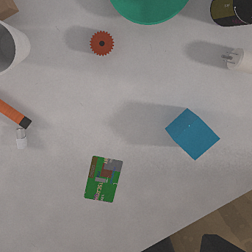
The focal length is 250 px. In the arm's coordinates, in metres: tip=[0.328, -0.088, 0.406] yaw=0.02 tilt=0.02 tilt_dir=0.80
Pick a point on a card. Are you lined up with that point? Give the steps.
Card: at (103, 178)
Where the gripper would land: (98, 92)
Gap right in the picture ≈ 0.011 m
Gap up in the picture ≈ -0.156 m
Picture right, in the arm's axes = (cos(yaw), sin(yaw)) = (cos(0.02), sin(0.02)) = (1.000, 0.020)
Picture up, in the arm's axes = (-sin(yaw), cos(yaw)) = (-0.020, 1.000)
Move = gap right · picture right + gap up · picture up = 0.011 · (1.000, 0.020) + (-0.156) · (-0.020, 1.000) = (0.014, -0.156) m
Goal = tip + move = (0.328, -0.088) + (0.014, -0.156) = (0.342, -0.244) m
Length of the move = √(0.014² + (-0.156)²) = 0.157 m
Lined up (within 0.02 m)? 0.157 ≥ 0.02, so no
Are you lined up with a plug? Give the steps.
Plug: at (21, 139)
Where the gripper would land: (98, 92)
Gap right in the picture ≈ -0.124 m
Gap up in the picture ≈ -0.077 m
Picture right, in the arm's axes = (cos(yaw), sin(yaw)) = (cos(0.02), sin(0.02)) = (1.000, 0.020)
Picture up, in the arm's axes = (-sin(yaw), cos(yaw)) = (-0.020, 1.000)
Move = gap right · picture right + gap up · picture up = -0.124 · (1.000, 0.020) + (-0.077) · (-0.020, 1.000) = (-0.122, -0.079) m
Goal = tip + move = (0.328, -0.088) + (-0.122, -0.079) = (0.206, -0.167) m
Length of the move = √((-0.122)² + (-0.079)²) = 0.145 m
Lined up (within 0.02 m)? 0.145 ≥ 0.02, so no
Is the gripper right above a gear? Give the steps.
Gear: at (104, 38)
Where the gripper would land: (98, 92)
Gap right in the picture ≈ 0.008 m
Gap up in the picture ≈ 0.083 m
Picture right, in the arm's axes = (cos(yaw), sin(yaw)) = (cos(0.02), sin(0.02)) = (1.000, 0.020)
Picture up, in the arm's axes = (-sin(yaw), cos(yaw)) = (-0.020, 1.000)
Move = gap right · picture right + gap up · picture up = 0.008 · (1.000, 0.020) + 0.083 · (-0.020, 1.000) = (0.006, 0.083) m
Goal = tip + move = (0.328, -0.088) + (0.006, 0.083) = (0.334, -0.005) m
Length of the move = √(0.006² + 0.083²) = 0.083 m
Lined up (within 0.02 m)? 0.083 ≥ 0.02, so no
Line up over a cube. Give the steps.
Cube: at (192, 133)
Where the gripper would land: (98, 92)
Gap right in the picture ≈ 0.138 m
Gap up in the picture ≈ -0.050 m
Picture right, in the arm's axes = (cos(yaw), sin(yaw)) = (cos(0.02), sin(0.02)) = (1.000, 0.020)
Picture up, in the arm's axes = (-sin(yaw), cos(yaw)) = (-0.020, 1.000)
Move = gap right · picture right + gap up · picture up = 0.138 · (1.000, 0.020) + (-0.050) · (-0.020, 1.000) = (0.139, -0.047) m
Goal = tip + move = (0.328, -0.088) + (0.139, -0.047) = (0.467, -0.135) m
Length of the move = √(0.139² + (-0.047)²) = 0.147 m
Lined up to begin with (within 0.02 m)? 0.147 ≥ 0.02, so no
